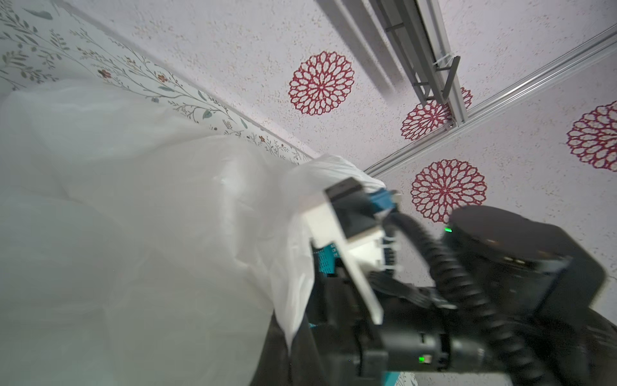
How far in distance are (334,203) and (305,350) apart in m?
0.081

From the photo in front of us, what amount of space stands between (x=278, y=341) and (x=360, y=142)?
0.769 meters

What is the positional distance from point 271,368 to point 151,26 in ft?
1.758

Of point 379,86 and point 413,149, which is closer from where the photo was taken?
point 379,86

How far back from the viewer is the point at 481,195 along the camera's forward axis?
0.659 metres

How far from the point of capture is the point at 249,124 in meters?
0.548

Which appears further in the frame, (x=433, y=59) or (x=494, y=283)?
(x=433, y=59)

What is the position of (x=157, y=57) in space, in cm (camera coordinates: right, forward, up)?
(-26.8, 43.2, 25.4)

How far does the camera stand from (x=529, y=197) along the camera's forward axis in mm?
590

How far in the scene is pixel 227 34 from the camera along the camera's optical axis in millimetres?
430

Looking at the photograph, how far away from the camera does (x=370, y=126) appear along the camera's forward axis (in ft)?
2.325

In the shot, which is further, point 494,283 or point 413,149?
point 413,149

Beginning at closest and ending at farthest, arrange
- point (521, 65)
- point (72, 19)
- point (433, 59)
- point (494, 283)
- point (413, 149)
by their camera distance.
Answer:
point (494, 283), point (72, 19), point (433, 59), point (521, 65), point (413, 149)

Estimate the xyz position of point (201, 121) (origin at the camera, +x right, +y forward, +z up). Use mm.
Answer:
(-181, 434, 133)

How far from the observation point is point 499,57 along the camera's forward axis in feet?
1.807

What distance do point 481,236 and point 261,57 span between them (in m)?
0.499

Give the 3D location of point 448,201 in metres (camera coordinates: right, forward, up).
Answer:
(0.528, 0.718, -0.030)

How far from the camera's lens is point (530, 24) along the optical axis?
0.493 meters

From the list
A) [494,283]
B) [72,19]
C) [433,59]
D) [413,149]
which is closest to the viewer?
[494,283]

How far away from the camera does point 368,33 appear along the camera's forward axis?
47.0cm

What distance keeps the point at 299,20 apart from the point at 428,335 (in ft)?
1.670

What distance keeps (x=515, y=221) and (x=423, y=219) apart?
2.313ft

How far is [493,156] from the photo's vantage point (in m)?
0.661
